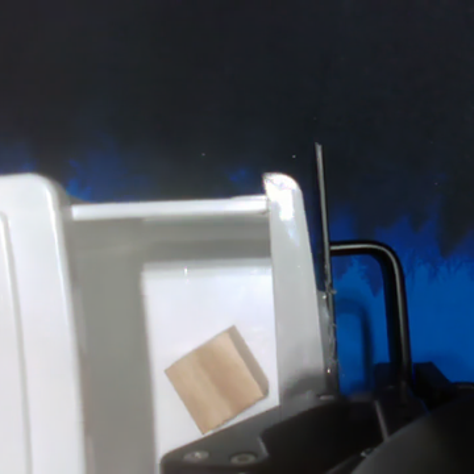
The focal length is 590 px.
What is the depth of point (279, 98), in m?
0.382
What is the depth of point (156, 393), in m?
0.264
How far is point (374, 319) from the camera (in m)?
0.374
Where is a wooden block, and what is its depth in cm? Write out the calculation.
Pixel: (216, 377)
Edge pixels: (183, 402), (254, 358)
Size in the image = √((254 − 183)² + (402 − 358)²) = 84 px
Real size ≈ 3.3 cm
Distance from the camera = focal length × real size / size in the image = 590 × 3.3 / 84 = 23.2 cm
